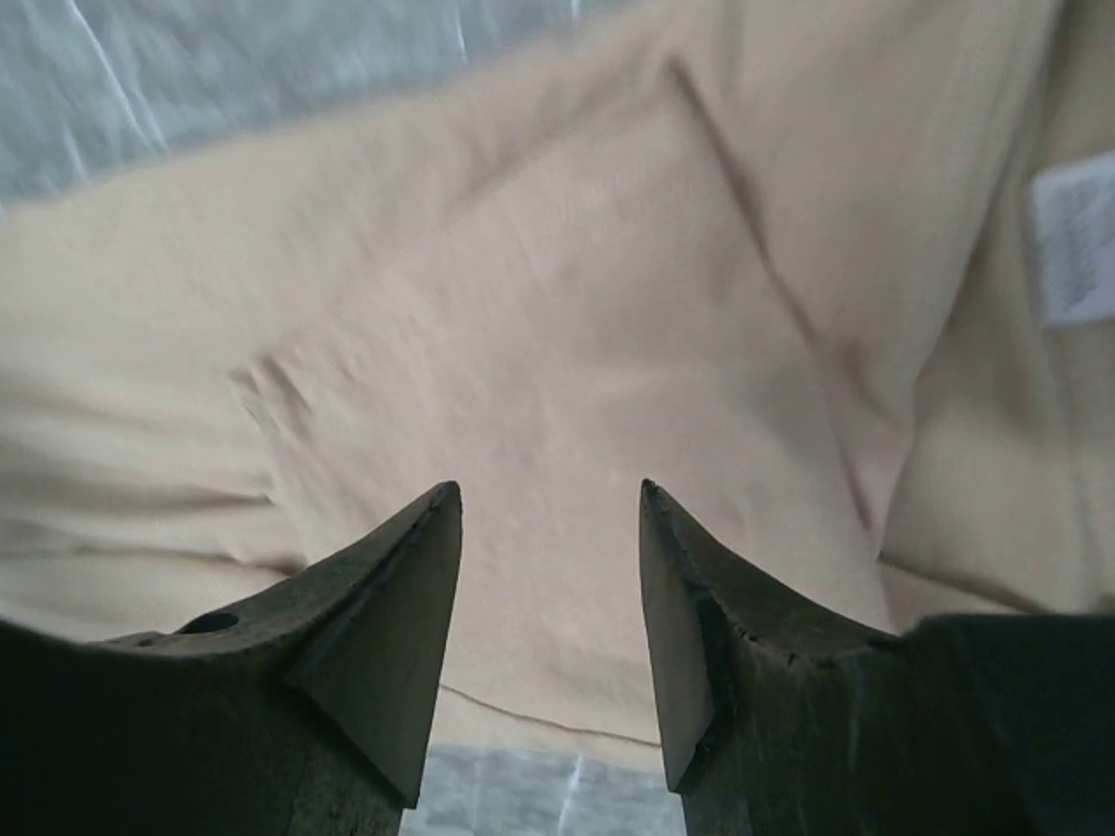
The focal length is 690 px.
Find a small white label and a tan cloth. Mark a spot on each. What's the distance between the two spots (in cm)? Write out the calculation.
Small white label: at (1070, 195), depth ≈ 13.7 cm
Tan cloth: at (551, 279), depth ≈ 19.0 cm
Difference in the image plane ≈ 10.7 cm
Depth difference = 19.0 - 13.7 = 5.3 cm
Straight-line distance = sqrt(difference in the image plane^2 + depth difference^2) = sqrt(10.7^2 + 5.3^2) = 11.9 cm
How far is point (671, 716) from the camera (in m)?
0.10
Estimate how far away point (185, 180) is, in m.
0.23
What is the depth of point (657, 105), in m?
0.16
